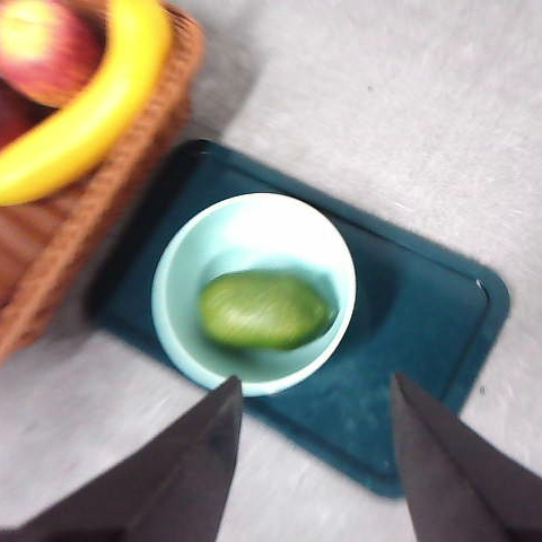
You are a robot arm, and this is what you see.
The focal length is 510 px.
Planning a pinch grasp on the dull green avocado: how wide is it? Use meters. Format: JSON
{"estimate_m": 0.046}
Quick question, how long is the dull green avocado? Use meters. Format: JSON
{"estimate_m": 0.080}
What distance is the dull green avocado from the camera at? Use meters. Format: JSON
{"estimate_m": 0.302}
How far does the teal bowl lie from the point of view of this shot? Use meters. Format: JSON
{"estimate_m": 0.339}
